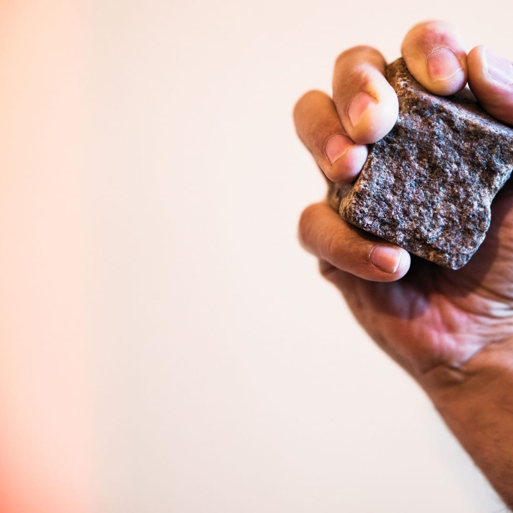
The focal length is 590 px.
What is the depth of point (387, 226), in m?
0.254
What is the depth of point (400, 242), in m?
0.258
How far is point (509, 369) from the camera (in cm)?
29.9
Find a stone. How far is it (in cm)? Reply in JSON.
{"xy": [432, 174], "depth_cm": 25.1}
